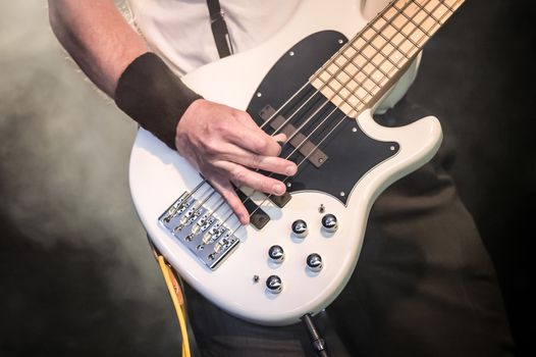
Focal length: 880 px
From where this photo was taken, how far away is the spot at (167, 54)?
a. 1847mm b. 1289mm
b
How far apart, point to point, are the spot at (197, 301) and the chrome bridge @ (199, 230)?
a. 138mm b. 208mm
a
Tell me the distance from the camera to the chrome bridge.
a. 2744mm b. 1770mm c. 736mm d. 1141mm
d
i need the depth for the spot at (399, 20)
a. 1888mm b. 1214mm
b
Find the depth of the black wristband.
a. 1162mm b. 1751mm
a
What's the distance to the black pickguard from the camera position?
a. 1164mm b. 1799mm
a
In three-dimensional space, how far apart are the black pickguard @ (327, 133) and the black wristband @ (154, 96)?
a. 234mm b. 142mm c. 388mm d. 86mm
a
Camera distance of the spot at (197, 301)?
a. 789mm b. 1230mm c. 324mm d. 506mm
b
